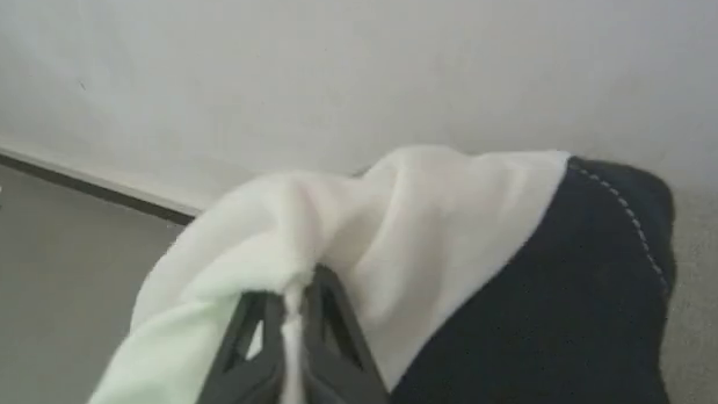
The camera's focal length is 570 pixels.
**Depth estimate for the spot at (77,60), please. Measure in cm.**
74.2

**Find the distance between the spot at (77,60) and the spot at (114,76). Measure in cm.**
6.5

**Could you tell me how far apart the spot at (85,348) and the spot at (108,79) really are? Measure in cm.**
37.8

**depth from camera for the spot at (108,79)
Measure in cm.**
73.9

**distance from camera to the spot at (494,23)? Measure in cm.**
42.7

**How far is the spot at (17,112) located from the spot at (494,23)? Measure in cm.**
88.4

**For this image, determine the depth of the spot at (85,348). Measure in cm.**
77.7

